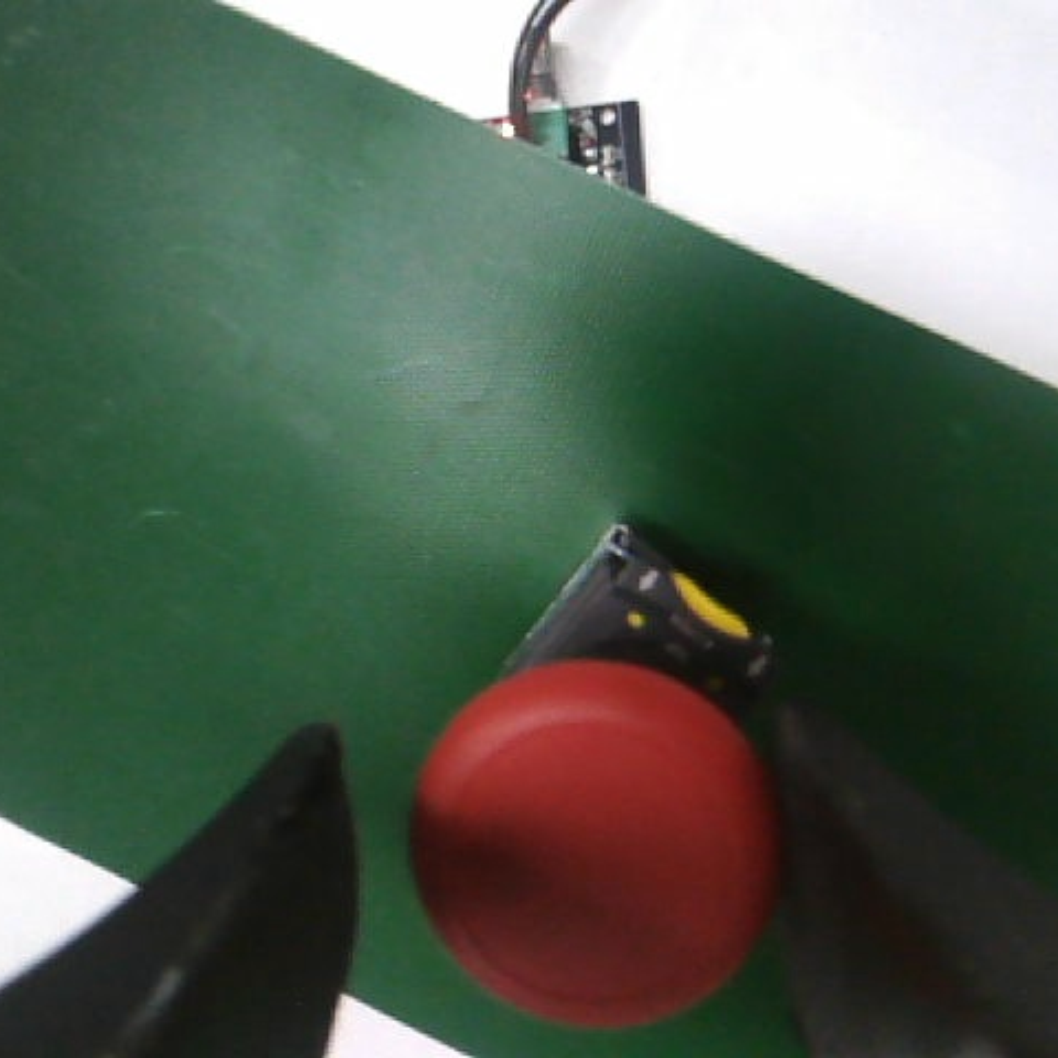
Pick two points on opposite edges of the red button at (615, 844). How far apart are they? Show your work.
Actual size ≈ 3.7 cm
Edge pixels: (413, 844), (776, 844)
Apparent size = 776 - 413 = 363 px
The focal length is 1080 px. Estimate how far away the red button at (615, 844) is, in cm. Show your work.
Depth = focal length * actual size / apparent size = 1080 * 3.7 / 363 = 11.0 cm
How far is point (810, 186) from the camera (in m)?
0.235
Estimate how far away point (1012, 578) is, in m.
0.172
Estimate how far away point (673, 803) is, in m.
0.108
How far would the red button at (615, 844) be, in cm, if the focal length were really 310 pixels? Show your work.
Depth = focal length * actual size / apparent size = 310 * 3.7 / 363 = 3.2 cm
